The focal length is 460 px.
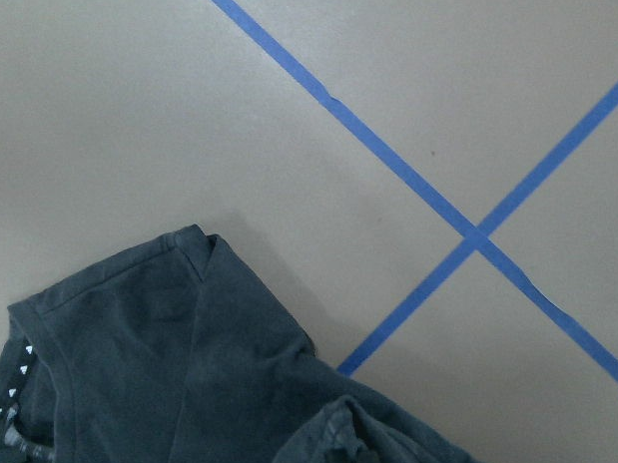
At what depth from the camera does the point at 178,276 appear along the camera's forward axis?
12.29 inches

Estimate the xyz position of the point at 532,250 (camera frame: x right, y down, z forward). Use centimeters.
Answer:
(14.1, 1.2, 29.1)

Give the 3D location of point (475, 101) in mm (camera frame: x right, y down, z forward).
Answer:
(107, -84, 296)

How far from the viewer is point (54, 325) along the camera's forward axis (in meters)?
0.338

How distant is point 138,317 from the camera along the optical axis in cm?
31.4

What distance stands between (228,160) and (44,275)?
0.537ft

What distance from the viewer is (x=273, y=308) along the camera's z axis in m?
0.304

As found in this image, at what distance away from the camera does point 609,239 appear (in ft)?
0.931

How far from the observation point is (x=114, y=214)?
13.19 inches

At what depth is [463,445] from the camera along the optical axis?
29.8cm

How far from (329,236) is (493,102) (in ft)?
0.448

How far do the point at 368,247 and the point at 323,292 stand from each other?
4.3 centimetres

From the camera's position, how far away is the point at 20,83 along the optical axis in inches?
13.70

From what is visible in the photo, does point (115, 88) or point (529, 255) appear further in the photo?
point (115, 88)

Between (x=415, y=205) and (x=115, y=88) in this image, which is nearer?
(x=415, y=205)

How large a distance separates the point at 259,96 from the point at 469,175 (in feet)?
0.496

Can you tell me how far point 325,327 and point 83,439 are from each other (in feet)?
0.632

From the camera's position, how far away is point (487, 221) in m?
0.295

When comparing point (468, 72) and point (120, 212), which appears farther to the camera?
point (120, 212)

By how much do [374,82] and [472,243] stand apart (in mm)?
124

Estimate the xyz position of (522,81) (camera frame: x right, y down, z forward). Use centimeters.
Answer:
(13.6, -9.5, 29.1)
